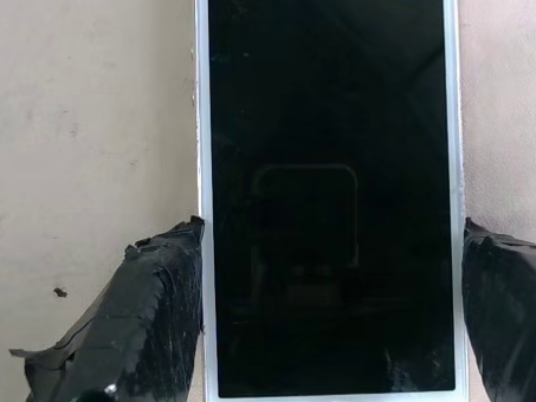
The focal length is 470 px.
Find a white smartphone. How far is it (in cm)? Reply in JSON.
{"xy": [329, 77], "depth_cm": 9.8}
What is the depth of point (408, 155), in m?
0.096
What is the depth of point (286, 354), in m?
0.095
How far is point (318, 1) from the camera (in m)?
0.098
